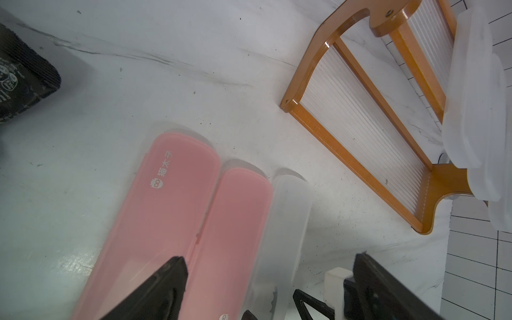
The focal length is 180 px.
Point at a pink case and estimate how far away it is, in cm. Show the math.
Pixel: (155, 229)
Endpoints: (115, 220), (190, 255)
Span in the image = sqrt((190 - 115)**2 + (255 - 220)**2) = 83 px
Actual span ~ 8.4 cm
Depth = focal length * actual span / span in the image = 180 * 8.4 / 83 = 18.2 cm
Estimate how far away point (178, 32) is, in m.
0.216
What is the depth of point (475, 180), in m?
0.237
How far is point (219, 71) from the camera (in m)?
0.239
